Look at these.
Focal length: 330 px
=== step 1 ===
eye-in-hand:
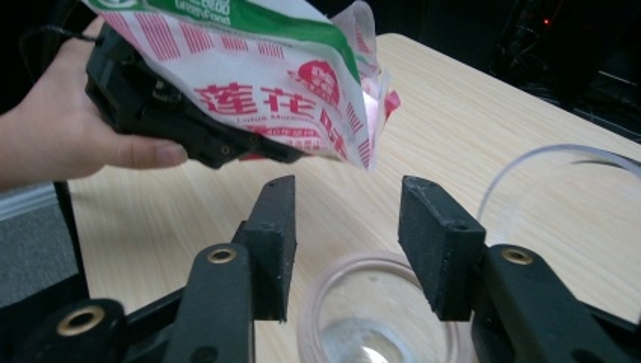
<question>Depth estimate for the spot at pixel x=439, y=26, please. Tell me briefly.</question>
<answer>About 1.487 meters.</answer>
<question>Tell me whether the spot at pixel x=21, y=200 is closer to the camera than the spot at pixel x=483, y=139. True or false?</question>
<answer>False.</answer>
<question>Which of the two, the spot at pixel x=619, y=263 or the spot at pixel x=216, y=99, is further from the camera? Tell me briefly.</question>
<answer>I think the spot at pixel x=619, y=263.</answer>
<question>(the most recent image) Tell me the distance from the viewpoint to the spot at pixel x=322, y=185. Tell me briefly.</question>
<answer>Looks like 0.344 meters.</answer>
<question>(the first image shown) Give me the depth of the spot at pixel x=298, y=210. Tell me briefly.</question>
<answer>0.318 meters from the camera.</answer>
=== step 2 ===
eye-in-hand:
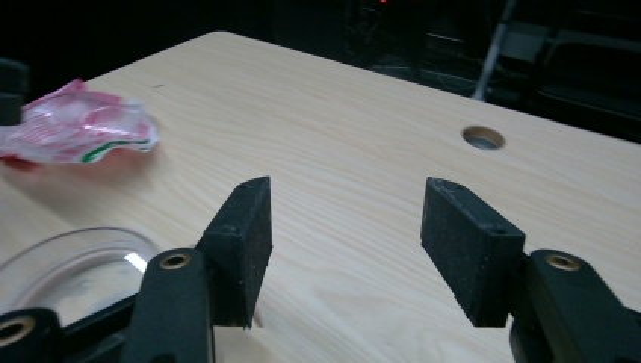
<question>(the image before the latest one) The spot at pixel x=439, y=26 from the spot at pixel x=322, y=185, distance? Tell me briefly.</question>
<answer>My estimate is 1.449 meters.</answer>
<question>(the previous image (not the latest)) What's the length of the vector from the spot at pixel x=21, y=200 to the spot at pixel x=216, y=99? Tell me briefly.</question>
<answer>It comes to 1.353 meters.</answer>
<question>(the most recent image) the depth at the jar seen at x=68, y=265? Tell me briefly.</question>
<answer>Somewhere near 0.162 meters.</answer>
